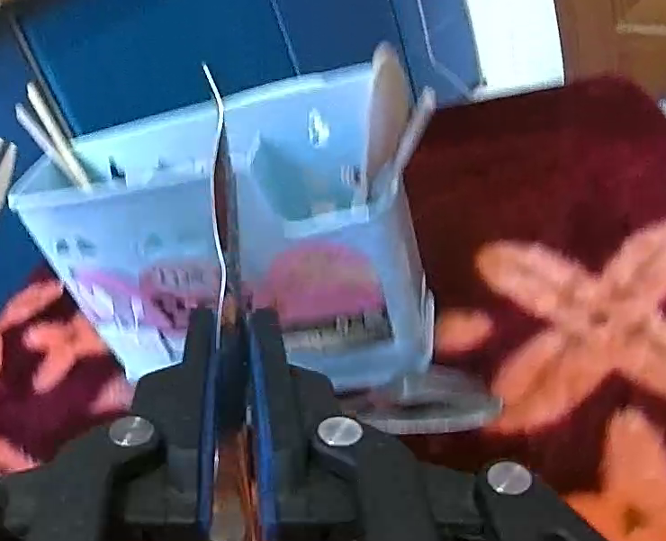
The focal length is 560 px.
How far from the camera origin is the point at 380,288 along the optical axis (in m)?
0.245

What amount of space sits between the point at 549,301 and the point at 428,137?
0.685 feet

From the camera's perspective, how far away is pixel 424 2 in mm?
1327

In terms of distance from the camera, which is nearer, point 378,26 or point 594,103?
point 594,103

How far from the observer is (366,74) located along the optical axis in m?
0.236

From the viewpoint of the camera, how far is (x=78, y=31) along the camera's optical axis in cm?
68.6

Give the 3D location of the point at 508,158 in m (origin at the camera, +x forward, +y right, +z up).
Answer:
(0.395, 0.134, 0.079)

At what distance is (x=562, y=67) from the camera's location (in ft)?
4.847

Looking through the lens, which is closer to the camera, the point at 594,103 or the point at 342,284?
the point at 342,284

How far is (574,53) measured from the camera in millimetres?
1390

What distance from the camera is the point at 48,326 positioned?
1.288ft

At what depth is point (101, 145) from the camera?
0.283m

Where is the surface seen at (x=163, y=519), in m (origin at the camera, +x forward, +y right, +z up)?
(0.069, -0.022, -0.036)

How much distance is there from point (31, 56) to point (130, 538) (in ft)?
2.569

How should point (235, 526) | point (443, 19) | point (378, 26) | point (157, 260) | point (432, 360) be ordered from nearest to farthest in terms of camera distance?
1. point (235, 526)
2. point (157, 260)
3. point (432, 360)
4. point (378, 26)
5. point (443, 19)

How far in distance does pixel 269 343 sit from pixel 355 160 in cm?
17.2

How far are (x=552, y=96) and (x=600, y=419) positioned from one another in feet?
1.031

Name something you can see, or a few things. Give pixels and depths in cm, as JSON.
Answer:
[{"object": "metal table knife", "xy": [225, 192], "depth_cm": 14.1}, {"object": "box", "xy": [318, 273], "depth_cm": 23.9}]
